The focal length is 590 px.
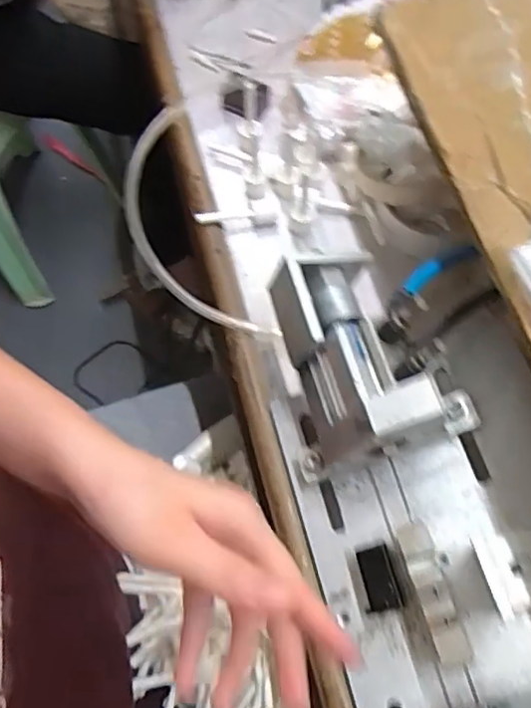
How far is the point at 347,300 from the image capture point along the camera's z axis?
1.205ft

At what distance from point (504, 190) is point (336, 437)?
164 millimetres

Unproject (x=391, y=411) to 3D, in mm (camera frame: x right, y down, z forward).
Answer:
(65, 30, 304)

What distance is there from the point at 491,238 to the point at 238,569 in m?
0.208

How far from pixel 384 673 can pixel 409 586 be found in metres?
0.049

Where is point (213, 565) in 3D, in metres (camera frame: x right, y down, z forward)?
(-0.020, 0.085, 0.238)

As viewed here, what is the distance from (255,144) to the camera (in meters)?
0.499

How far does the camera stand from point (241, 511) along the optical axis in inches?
10.59

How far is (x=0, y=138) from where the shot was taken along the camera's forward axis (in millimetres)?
956

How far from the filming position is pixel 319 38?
0.523m

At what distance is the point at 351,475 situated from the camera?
368 millimetres

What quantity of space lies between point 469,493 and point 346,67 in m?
0.381

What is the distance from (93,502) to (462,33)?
35.5 centimetres

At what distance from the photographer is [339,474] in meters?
0.369

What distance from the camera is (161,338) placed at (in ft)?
3.952

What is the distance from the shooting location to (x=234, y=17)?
593mm

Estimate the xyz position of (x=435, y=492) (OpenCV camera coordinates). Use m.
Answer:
(0.101, 0.082, 0.350)
